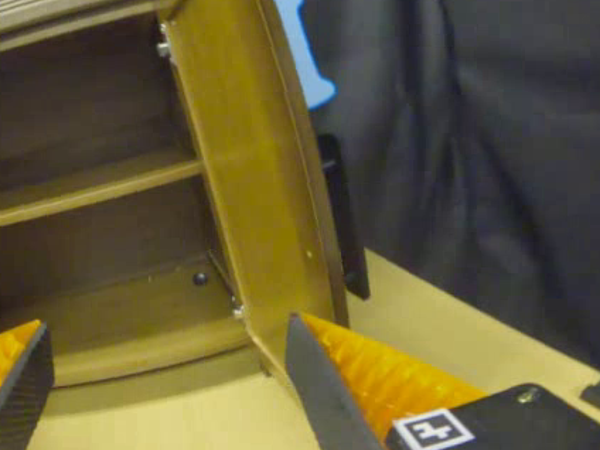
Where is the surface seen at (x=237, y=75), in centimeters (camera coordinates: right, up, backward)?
(-4.4, 12.6, -32.2)

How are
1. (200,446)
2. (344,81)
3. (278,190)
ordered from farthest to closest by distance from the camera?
(344,81)
(200,446)
(278,190)

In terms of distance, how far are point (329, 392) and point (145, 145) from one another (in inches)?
32.06

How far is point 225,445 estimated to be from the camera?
0.514 meters

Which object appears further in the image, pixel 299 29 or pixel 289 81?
pixel 299 29

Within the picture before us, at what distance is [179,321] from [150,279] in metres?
0.204

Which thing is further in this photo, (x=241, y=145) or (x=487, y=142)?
(x=487, y=142)

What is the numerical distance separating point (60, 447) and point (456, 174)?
1.093m

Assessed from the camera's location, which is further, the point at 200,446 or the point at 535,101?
the point at 535,101

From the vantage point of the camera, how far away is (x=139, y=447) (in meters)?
0.512

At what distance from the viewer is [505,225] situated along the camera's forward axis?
1.155 meters

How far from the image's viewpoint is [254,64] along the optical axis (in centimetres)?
28.2

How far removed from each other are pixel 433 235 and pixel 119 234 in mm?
802

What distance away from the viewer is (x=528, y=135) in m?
0.940

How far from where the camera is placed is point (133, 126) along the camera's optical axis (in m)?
0.816

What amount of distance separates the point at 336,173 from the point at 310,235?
5.1cm

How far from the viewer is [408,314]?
0.764 meters

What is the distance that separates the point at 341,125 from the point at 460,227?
1.679 feet

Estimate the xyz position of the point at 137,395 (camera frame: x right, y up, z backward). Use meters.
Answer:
(-0.221, -0.306, -0.623)

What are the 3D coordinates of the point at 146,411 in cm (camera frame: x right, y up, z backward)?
(-19.5, -31.6, -58.8)

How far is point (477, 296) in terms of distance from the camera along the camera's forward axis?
130.8cm

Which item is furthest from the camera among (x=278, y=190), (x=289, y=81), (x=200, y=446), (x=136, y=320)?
(x=136, y=320)

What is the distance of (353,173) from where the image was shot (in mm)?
1033
